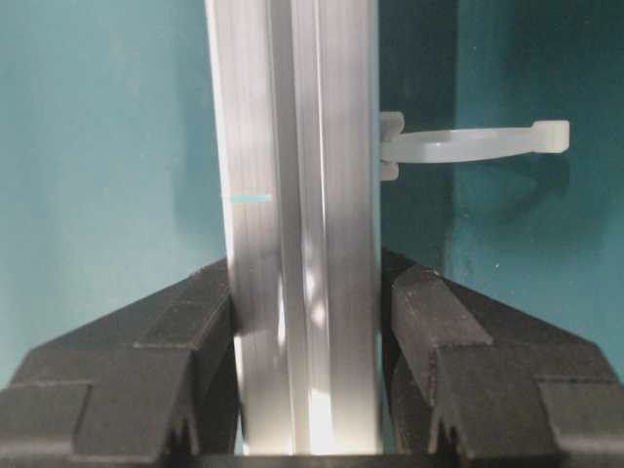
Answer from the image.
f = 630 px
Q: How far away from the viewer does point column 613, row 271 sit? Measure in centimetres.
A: 17.6 cm
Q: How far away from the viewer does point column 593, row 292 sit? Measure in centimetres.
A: 17.8 cm
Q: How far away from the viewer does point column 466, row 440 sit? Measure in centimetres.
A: 7.8 cm
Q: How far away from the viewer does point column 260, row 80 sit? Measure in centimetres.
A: 11.2 cm
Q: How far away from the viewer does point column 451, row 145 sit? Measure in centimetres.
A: 15.1 cm
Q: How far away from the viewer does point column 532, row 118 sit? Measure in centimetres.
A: 16.1 cm
